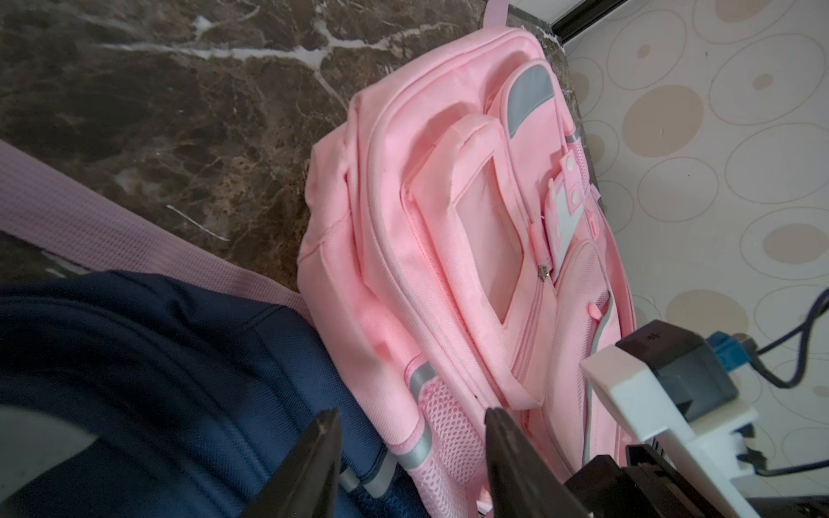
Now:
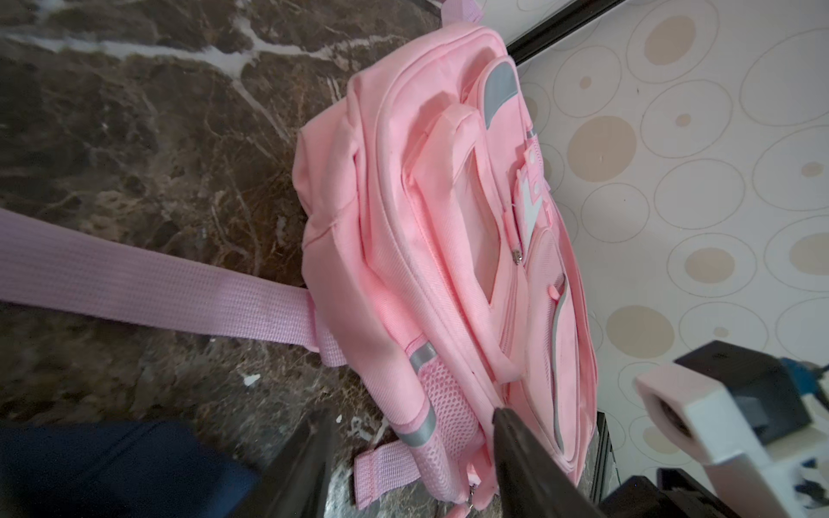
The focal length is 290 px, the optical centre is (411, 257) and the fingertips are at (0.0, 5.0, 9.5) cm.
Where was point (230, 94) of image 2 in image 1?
[313, 83]
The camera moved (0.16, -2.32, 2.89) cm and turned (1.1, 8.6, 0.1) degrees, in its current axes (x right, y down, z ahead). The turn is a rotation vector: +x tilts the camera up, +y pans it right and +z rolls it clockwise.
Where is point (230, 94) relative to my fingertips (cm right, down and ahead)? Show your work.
Match in image 1: (313, 83)
Lens distortion: small
Without the rotation = (313, 83) rotated by (-1.1, -8.6, -0.1) degrees = (263, 80)
Disparity in x = 263 - 230 = 33 px
Pixels from centre = 263 - 411 = -148 px
Depth = (focal length * move right - pixels from centre * move ahead) / disparity = (290 * 0.16 - (-148) * 2.89) / 33 = (46.4 - (-427.72)) / 33 = 474.12 / 33 = 14.4 cm
Right of the camera: about -9.0 cm
Down from the camera: about -7.6 cm
Offset = (right, down, depth) - fingertips = (-9.0, -7.6, 14.4) - (0.0, 5.0, 9.5) = (-9.0, -12.6, 4.9) cm
Between the fingers? no
